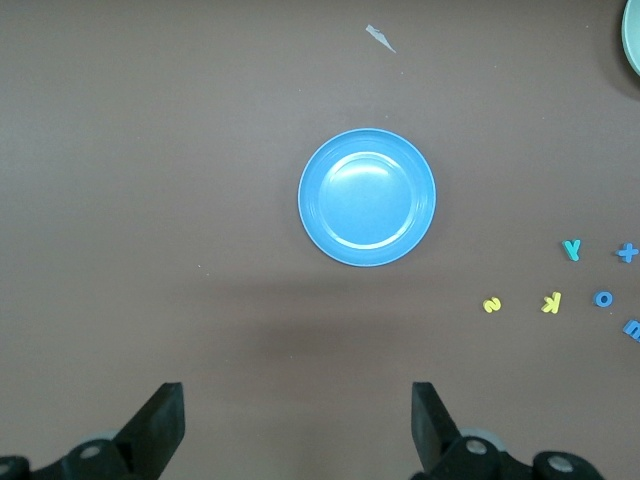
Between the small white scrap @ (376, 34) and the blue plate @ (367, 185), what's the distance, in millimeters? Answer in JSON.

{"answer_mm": 214}

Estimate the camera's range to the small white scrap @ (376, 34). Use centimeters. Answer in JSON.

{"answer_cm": 54.9}

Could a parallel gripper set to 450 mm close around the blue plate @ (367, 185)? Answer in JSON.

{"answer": true}

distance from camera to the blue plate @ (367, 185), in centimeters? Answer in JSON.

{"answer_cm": 56.9}

